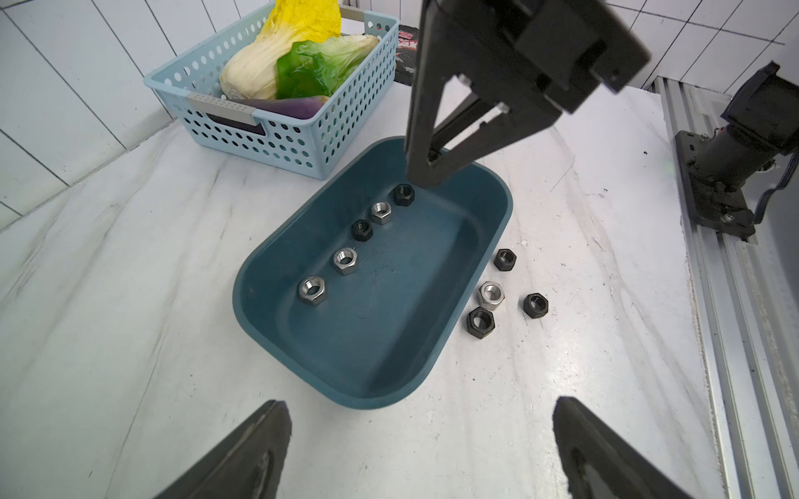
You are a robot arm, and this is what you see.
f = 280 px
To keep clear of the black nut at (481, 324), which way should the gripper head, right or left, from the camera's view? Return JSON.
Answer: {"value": "left"}
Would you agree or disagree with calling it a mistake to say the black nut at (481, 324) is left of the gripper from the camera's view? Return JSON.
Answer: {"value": "agree"}
